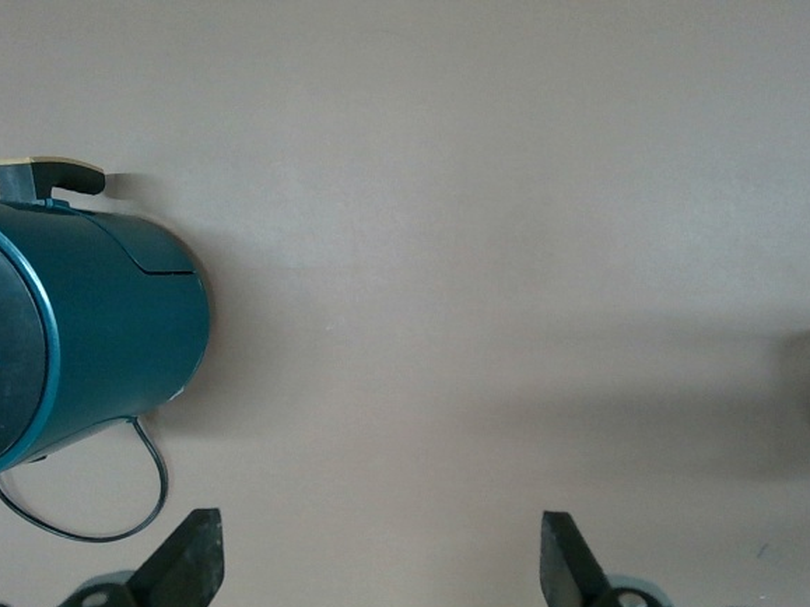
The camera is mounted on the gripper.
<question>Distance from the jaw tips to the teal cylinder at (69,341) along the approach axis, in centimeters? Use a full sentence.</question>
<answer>Along where the gripper points, the separation between its tips and the teal cylinder at (69,341) is 22.9 centimeters.</answer>
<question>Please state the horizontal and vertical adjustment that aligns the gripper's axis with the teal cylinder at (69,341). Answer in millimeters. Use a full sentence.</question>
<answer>To line the gripper up with the teal cylinder at (69,341) in its own frame, it should move 241 millimeters left and 42 millimeters up.</answer>
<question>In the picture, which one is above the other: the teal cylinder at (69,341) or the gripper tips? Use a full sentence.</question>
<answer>The teal cylinder at (69,341) appears above the gripper tips in the picture.</answer>
